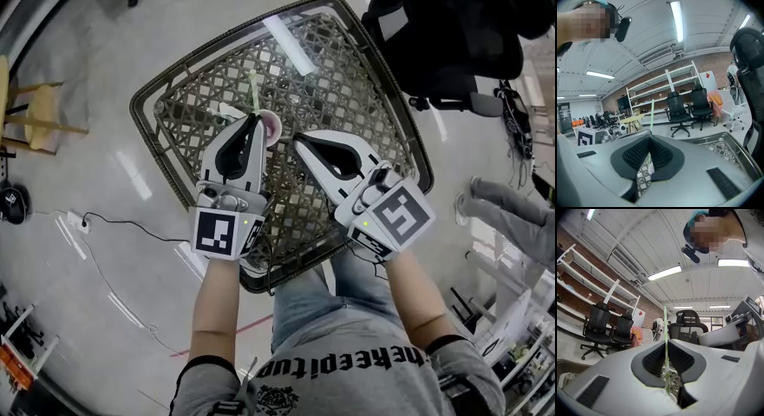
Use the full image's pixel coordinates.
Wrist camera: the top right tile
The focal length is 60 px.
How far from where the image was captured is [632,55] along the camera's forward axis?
4.993 ft

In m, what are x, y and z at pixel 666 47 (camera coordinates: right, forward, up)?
(0.291, 1.695, 1.961)

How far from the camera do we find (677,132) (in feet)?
4.588

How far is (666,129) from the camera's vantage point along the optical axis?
168.7 centimetres

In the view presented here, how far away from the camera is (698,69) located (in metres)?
2.087

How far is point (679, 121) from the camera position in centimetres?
121.4

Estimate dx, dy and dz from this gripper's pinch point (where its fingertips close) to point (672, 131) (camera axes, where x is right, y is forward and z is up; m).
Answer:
(0.330, 1.379, -0.670)

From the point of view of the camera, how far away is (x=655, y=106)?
2567mm

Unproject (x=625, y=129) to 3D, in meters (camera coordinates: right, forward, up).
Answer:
(-1.223, 1.825, -0.953)

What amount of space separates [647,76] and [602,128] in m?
4.123

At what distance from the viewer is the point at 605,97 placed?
3475 mm

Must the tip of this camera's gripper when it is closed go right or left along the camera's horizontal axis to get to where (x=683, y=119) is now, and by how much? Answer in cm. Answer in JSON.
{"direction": "right", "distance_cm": 50.4}

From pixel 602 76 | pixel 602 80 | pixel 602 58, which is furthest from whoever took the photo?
pixel 602 80

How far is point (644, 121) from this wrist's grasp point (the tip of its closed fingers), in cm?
243.3

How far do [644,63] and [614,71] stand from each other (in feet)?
4.459

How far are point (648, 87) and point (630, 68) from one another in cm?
119.3

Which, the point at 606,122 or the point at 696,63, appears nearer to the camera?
the point at 696,63

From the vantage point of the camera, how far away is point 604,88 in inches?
111.41

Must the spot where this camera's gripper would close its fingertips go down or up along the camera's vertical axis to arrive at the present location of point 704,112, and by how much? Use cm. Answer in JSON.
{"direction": "down", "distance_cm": 14.0}

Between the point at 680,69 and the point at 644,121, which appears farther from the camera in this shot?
the point at 644,121

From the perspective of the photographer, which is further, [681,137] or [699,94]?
[699,94]

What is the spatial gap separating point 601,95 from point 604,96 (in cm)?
24.0

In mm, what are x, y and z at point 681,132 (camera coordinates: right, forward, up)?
(515, 1358, -687)

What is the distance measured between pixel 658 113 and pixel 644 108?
28.24 inches

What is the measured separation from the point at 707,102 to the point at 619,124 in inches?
168.95

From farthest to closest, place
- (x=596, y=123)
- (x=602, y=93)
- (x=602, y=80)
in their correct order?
(x=602, y=93) → (x=596, y=123) → (x=602, y=80)

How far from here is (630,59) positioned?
68.89 inches
